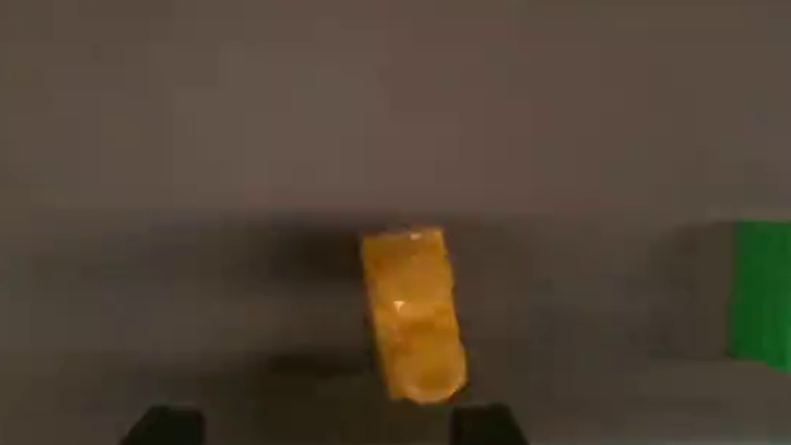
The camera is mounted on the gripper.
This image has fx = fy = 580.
The actual length of the orange block @ (413,310) is close to 2.6 in.
Measured from the camera, the closer of the orange block @ (413,310) and the green block @ (784,294) is the orange block.
